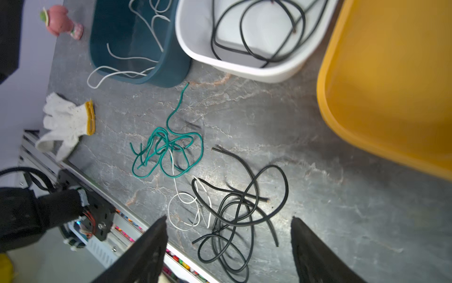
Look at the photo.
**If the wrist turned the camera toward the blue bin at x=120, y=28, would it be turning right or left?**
Left.

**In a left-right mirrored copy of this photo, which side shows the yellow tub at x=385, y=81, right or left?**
Left.

